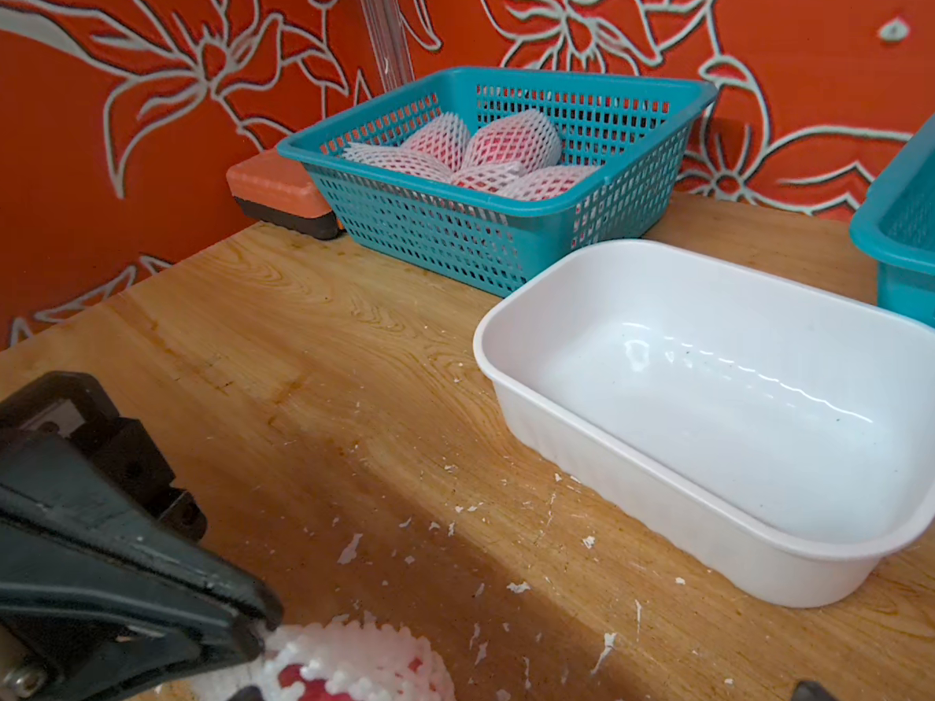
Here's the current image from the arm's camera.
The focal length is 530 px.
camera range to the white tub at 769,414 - 339 millimetres
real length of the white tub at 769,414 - 253 millimetres
